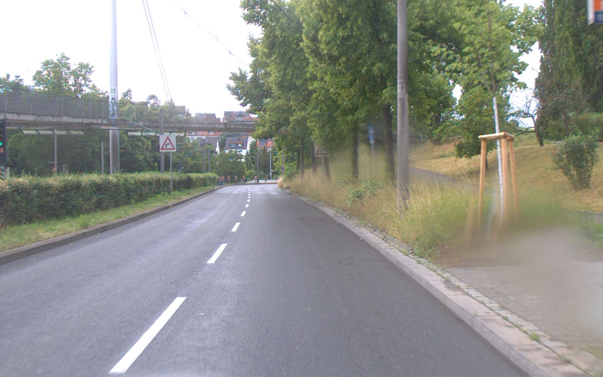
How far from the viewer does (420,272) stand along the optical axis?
362 inches

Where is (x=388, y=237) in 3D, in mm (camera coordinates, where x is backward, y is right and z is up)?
(-13535, 1872, -1011)

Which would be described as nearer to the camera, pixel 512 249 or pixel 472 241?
pixel 512 249

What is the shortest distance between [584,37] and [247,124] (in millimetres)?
27493

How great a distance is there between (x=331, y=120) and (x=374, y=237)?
16.6m

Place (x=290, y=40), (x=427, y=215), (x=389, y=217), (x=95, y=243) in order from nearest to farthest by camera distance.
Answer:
1. (x=427, y=215)
2. (x=95, y=243)
3. (x=389, y=217)
4. (x=290, y=40)

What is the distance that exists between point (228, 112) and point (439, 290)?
1835 inches

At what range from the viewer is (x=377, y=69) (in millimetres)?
17391

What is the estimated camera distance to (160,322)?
21.5 feet

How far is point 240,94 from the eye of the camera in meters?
43.8

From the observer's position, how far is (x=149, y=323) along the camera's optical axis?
6362mm

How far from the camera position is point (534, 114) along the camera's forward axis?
3647cm

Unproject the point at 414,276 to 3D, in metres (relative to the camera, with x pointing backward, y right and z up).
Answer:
(-9.47, 1.71, -1.27)

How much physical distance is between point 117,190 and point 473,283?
21025 millimetres

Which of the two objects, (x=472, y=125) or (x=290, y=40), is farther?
(x=472, y=125)

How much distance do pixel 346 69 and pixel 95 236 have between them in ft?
29.5

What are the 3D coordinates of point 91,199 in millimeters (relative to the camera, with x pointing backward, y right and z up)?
(-22926, -7642, -387)

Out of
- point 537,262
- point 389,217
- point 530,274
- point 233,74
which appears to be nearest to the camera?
point 530,274

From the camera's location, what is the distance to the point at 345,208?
73.9 ft

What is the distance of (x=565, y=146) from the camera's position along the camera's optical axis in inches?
882

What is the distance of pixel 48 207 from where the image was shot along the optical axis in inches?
724

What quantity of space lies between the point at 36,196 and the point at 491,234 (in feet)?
39.4

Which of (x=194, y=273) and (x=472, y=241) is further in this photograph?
(x=472, y=241)
